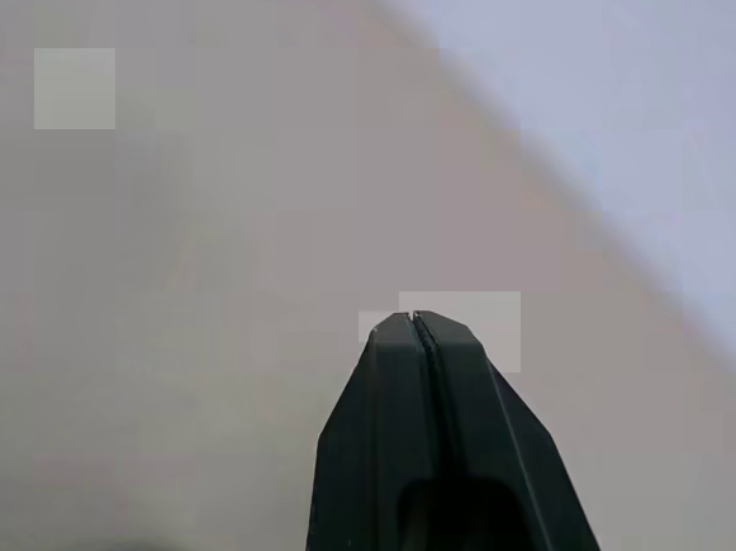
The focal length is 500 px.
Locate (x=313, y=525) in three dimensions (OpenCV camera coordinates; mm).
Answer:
(-6, 29, 57)

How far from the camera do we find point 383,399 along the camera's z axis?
66 mm

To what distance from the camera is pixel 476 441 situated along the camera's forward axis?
6.2cm

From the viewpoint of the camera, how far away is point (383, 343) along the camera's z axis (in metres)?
0.076

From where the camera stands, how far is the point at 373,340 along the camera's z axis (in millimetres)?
79

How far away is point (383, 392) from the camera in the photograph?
0.221 ft

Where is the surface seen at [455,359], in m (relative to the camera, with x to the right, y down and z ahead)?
(0.013, 0.012, 0.073)

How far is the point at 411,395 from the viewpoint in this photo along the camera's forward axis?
0.220ft

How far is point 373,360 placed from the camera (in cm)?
7.4

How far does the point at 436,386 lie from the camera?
70 millimetres

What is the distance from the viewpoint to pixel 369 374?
73 mm
